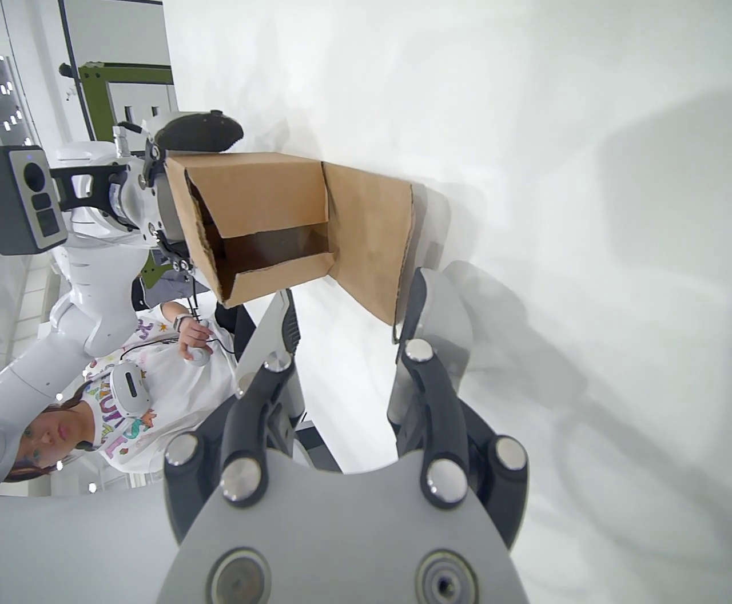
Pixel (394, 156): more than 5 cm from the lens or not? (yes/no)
yes
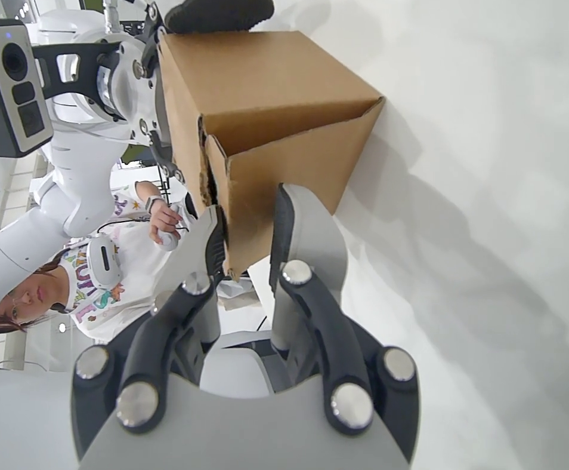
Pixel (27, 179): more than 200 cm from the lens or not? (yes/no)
yes
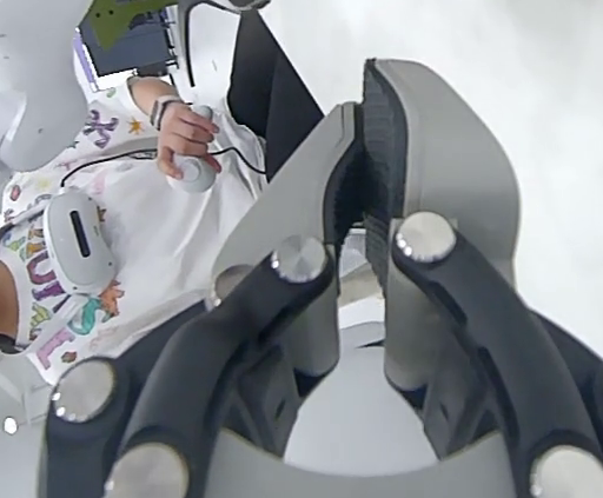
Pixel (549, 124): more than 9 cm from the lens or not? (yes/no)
yes
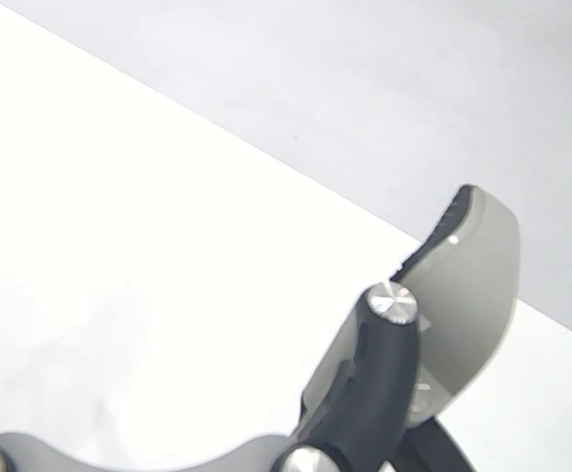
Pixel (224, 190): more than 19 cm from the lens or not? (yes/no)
yes
